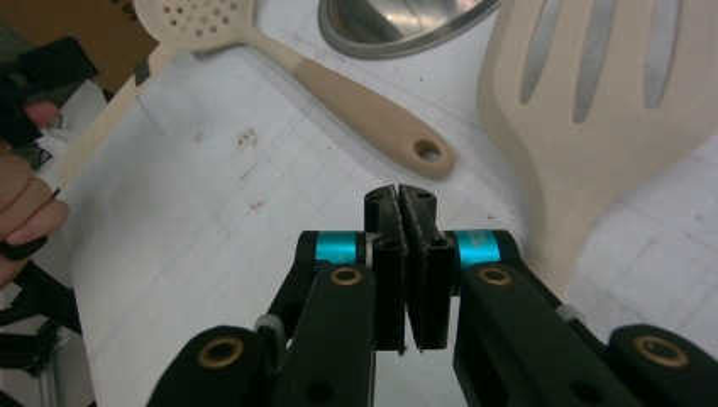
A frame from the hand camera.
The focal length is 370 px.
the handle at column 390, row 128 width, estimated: 2.1 centimetres.
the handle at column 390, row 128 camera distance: 17.0 centimetres.
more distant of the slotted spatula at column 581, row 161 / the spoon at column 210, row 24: The spoon.
